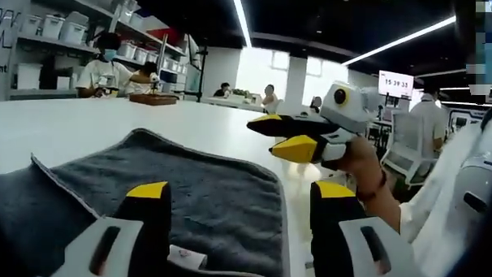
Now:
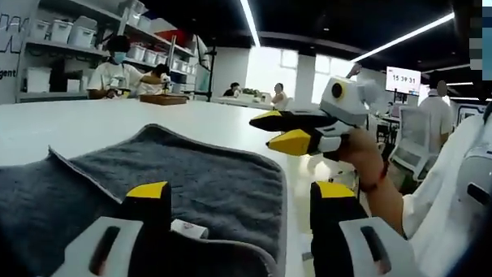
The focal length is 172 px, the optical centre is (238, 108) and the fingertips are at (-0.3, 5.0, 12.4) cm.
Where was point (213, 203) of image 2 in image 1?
[209, 222]
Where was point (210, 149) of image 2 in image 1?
[202, 157]
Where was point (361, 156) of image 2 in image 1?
[361, 164]
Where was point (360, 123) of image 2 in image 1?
[361, 130]
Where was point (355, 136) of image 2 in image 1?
[357, 143]
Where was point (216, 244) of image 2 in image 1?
[217, 275]
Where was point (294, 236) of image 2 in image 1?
[296, 249]
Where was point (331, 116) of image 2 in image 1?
[332, 123]
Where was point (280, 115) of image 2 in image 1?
[280, 119]
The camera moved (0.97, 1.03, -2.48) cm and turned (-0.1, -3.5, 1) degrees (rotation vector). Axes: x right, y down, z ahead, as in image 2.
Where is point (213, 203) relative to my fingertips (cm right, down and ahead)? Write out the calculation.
Match in image 1: (209, 222)
Lens distortion: too large to triangulate
Depth by eye ≈ 18.6 cm
Right of the camera ≈ -2.9 cm
Down from the camera ≈ 11.7 cm
Offset = (right, down, depth) − fingertips = (-2.9, 11.7, 18.6) − (-0.3, 5.0, 12.4) = (-2.6, 6.7, 6.2) cm
Would closing now pinch that exact spot? no
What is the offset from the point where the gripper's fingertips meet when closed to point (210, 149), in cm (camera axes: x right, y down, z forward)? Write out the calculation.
Match in image 1: (202, 157)
Lens distortion: small
Corrected for the turn = (202, 157) rotated by (0.1, 3.5, -1) degrees = (214, 157)
Parallax in y = 157 − 149 = 8 px, too small to triangulate
Depth by eye ≈ 35.8 cm
Right of the camera ≈ -5.8 cm
Down from the camera ≈ 8.9 cm
Offset = (right, down, depth) − fingertips = (-5.8, 8.9, 35.8) − (-0.3, 5.0, 12.4) = (-5.5, 3.9, 23.4) cm
Would closing now pinch that exact spot? no
